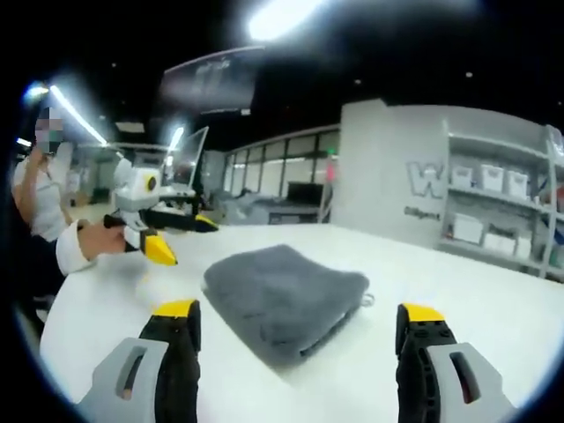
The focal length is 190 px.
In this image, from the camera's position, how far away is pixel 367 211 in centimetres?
279.8

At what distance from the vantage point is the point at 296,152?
4.364 metres

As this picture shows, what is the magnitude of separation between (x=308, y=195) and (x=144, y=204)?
3503mm

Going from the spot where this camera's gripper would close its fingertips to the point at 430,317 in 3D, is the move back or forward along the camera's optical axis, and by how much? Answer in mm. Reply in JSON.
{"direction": "back", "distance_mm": 58}

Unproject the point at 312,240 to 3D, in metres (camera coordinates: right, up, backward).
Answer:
(0.075, -0.087, -0.734)

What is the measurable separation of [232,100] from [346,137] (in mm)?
2872

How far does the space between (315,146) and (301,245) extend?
3769 mm

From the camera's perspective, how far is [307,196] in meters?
3.677

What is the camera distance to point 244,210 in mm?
2536

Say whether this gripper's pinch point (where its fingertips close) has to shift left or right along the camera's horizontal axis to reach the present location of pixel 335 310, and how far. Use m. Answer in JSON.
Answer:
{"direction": "right", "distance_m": 0.038}

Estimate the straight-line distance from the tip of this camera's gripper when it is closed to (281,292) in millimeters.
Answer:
108

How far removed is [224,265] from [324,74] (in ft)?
10.737

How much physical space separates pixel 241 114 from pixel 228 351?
0.691m

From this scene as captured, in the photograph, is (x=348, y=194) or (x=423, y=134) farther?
(x=348, y=194)

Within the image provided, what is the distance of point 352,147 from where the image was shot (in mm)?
2945

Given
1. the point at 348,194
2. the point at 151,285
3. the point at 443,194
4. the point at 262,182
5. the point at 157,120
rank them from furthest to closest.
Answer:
1. the point at 262,182
2. the point at 348,194
3. the point at 443,194
4. the point at 157,120
5. the point at 151,285

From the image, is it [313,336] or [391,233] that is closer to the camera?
[313,336]

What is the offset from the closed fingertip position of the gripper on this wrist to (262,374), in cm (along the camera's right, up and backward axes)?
(-4.1, -9.5, -0.2)

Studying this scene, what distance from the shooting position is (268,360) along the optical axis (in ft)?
0.494

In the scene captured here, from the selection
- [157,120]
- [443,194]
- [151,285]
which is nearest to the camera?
[151,285]

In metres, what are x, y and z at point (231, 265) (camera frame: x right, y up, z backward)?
(-0.094, -0.072, -0.265)

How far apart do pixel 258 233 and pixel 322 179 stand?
3323 mm

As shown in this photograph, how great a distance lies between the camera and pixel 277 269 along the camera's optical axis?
28.0 centimetres

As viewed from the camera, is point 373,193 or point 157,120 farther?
point 373,193

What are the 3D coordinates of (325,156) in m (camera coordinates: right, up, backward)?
(0.688, 1.324, -3.789)

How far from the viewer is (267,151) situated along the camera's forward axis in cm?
512.0

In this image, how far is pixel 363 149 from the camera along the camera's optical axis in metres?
2.786
